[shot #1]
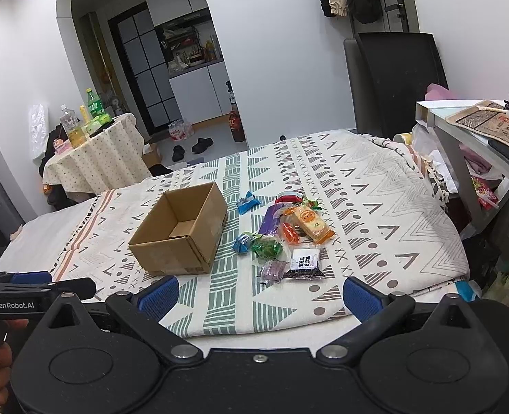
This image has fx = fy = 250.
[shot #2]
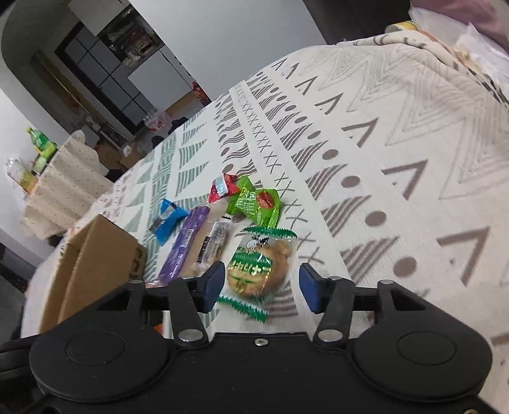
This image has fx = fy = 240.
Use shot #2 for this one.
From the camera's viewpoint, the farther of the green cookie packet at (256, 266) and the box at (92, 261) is the box.
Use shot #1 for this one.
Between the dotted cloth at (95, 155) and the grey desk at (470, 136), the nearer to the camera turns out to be the grey desk.
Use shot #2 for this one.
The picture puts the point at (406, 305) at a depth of 6.9 centimeters.
